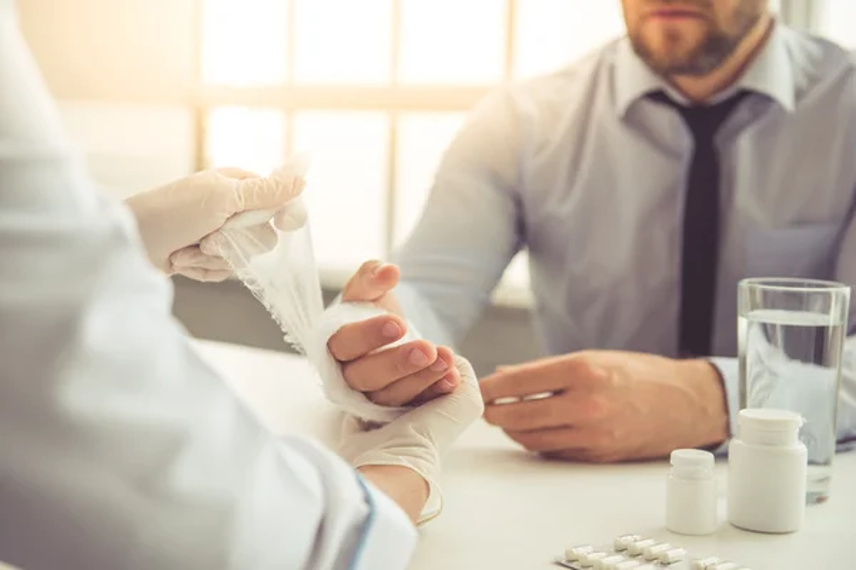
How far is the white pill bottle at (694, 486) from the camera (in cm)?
81.3
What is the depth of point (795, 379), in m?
0.928
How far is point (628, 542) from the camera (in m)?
0.757
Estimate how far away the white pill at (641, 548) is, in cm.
74.6
